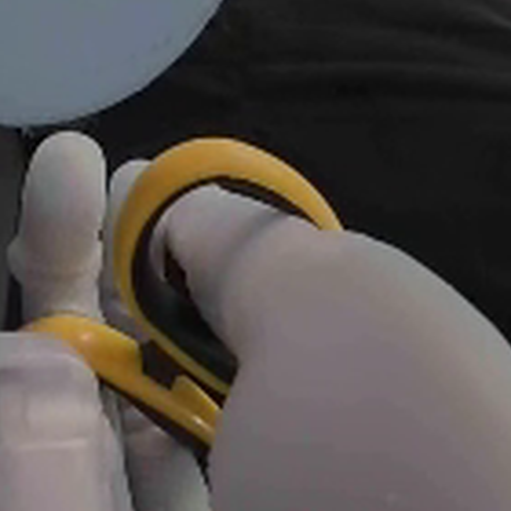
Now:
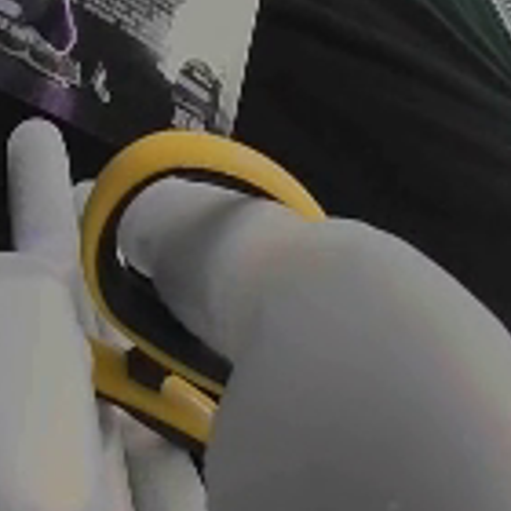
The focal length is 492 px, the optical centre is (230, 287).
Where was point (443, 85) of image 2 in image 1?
out of view
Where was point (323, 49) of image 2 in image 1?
[416, 105]
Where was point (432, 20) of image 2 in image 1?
out of view
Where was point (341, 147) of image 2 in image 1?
[449, 193]
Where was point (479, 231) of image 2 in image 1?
out of view
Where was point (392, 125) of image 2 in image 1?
[493, 157]
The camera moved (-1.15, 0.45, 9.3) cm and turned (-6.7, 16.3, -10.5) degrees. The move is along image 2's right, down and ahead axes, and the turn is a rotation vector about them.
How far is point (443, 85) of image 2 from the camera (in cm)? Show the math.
Match in image 1: out of view, so can't triangulate
Depth by eye ≈ 112.6 cm
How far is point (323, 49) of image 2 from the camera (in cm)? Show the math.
Match in image 1: (416, 105)
Lens distortion: too large to triangulate
Depth by eye ≈ 95.0 cm
